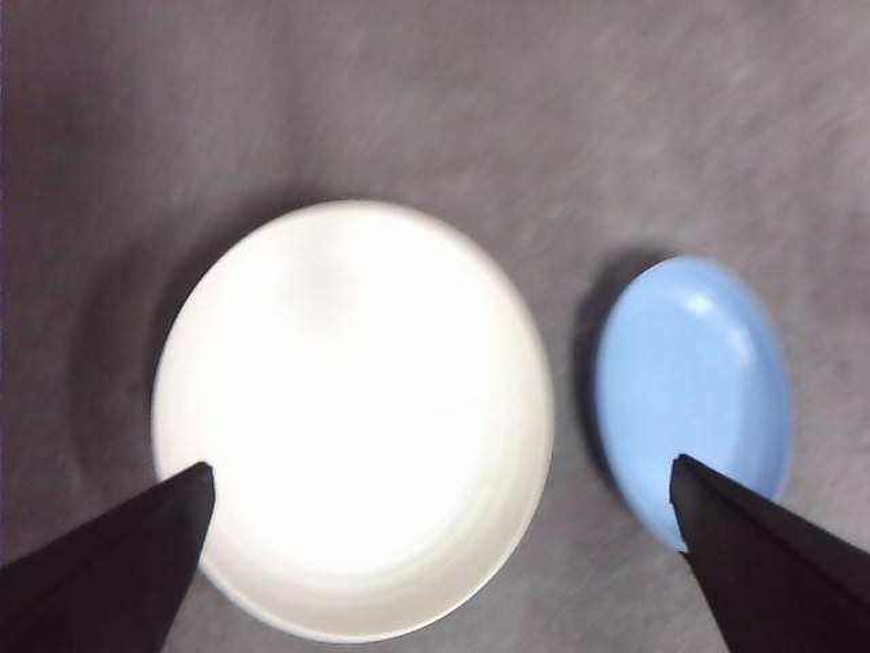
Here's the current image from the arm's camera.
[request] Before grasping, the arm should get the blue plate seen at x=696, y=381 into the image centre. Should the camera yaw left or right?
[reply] Right.
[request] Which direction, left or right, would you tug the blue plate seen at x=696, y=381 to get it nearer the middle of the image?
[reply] Left.
